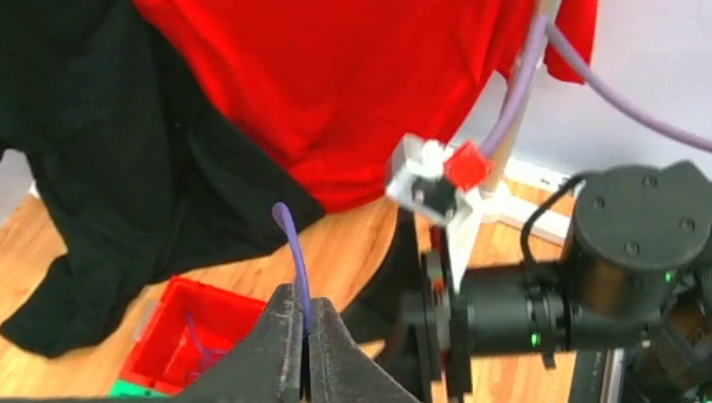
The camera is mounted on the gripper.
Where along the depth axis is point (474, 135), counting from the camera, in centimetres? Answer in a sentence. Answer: From the viewpoint of this photo, point (474, 135) is 90.0 centimetres away.
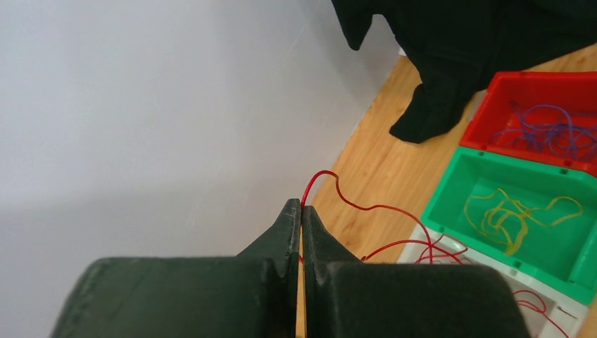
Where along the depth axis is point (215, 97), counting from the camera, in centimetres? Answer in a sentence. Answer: From the viewpoint of this photo, point (215, 97) is 51.7 centimetres away.
